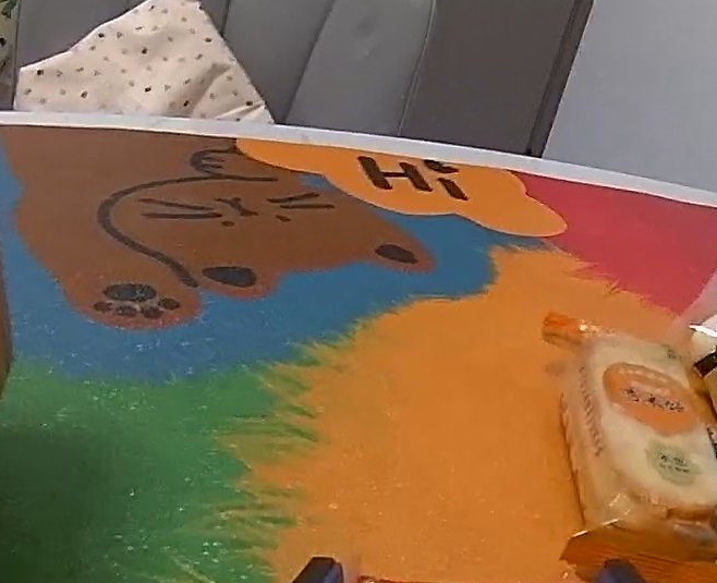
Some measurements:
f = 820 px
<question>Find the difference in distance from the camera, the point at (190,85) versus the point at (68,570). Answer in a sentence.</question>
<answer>I'd say 0.70 m.</answer>
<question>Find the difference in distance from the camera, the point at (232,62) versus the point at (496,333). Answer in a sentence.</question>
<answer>I'd say 0.59 m.</answer>
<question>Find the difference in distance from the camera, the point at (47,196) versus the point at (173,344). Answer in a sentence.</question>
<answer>I'd say 0.07 m.</answer>
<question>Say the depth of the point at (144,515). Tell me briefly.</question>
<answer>Roughly 0.18 m.</answer>
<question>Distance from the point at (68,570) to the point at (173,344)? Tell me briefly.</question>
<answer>Estimated: 0.09 m.</answer>
